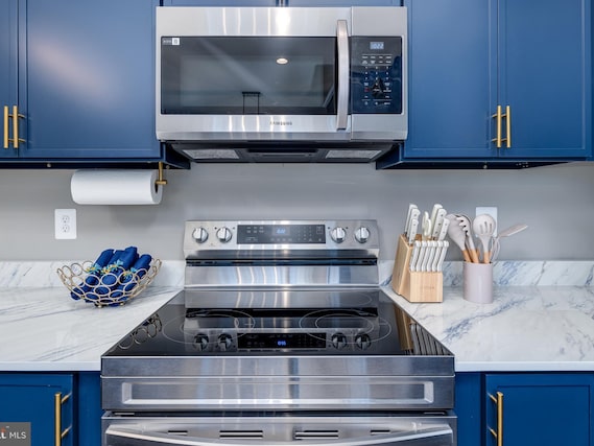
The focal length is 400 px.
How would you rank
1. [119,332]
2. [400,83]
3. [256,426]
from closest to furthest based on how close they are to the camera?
[256,426]
[119,332]
[400,83]

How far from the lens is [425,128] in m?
1.35

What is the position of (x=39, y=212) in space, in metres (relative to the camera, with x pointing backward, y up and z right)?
(-1.66, 0.04, -1.09)

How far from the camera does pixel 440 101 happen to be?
134 centimetres

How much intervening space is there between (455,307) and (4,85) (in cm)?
168

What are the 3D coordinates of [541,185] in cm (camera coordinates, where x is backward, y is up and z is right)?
(-171, 16, 104)

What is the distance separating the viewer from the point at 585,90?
1351mm

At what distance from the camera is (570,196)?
1.71 m

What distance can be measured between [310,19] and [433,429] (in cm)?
120

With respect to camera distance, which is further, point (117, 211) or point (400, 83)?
point (117, 211)

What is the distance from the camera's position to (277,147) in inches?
55.7

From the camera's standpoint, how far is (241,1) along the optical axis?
4.42 ft

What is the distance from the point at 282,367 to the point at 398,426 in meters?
0.30

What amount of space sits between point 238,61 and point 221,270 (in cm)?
79

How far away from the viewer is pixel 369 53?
4.19 ft

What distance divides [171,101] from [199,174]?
0.45 m

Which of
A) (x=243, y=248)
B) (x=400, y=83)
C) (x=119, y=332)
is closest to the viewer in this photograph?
(x=119, y=332)

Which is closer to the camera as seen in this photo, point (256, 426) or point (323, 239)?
point (256, 426)

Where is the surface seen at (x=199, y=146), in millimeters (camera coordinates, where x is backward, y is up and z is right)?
(-1374, 265, -337)

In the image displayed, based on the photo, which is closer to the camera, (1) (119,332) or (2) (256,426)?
(2) (256,426)

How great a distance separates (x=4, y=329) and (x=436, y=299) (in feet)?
4.42

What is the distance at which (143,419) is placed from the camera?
915 millimetres

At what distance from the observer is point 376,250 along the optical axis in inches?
63.4
